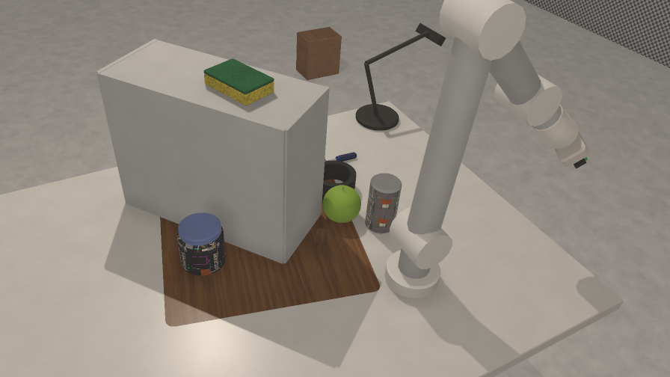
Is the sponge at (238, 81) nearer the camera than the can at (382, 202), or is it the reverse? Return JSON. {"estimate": "sponge"}
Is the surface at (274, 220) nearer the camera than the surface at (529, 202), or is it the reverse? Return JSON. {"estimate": "surface at (274, 220)"}
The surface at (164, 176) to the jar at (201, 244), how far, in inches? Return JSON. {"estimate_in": 7.3}
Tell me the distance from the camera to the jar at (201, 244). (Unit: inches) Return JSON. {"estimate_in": 40.6}
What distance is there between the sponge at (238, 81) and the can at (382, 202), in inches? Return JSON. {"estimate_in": 15.1}
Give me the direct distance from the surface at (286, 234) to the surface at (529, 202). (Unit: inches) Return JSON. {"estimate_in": 60.1}
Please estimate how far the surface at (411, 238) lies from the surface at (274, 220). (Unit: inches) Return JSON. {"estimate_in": 10.3}
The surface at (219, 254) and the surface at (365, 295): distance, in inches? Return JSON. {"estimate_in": 11.5}
